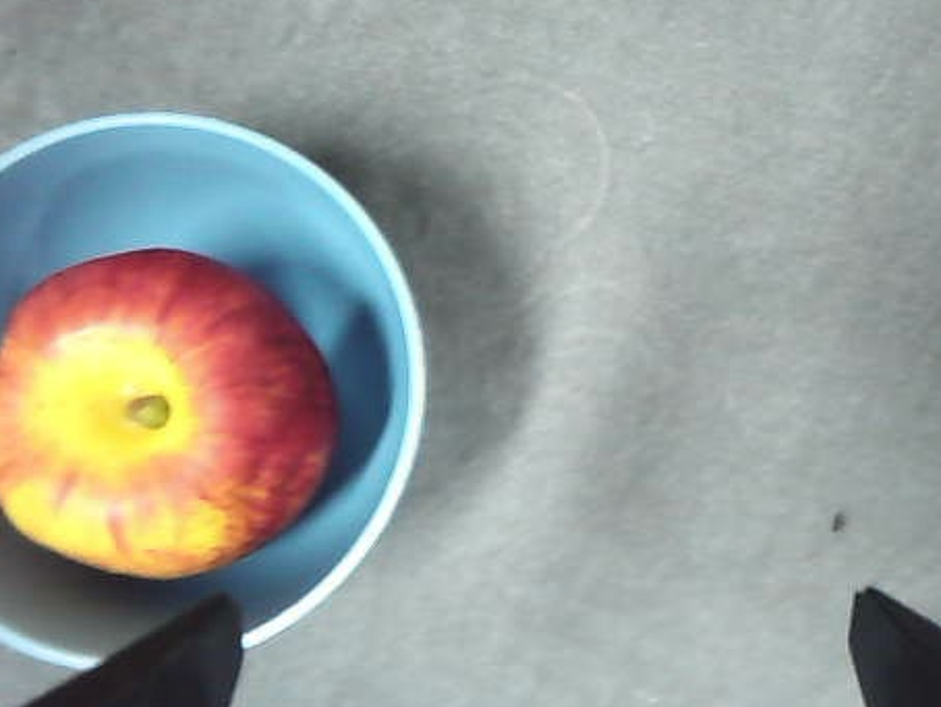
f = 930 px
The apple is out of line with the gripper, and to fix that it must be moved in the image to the right.
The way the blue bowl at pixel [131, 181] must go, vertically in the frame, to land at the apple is down.
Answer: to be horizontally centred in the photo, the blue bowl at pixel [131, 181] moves right.
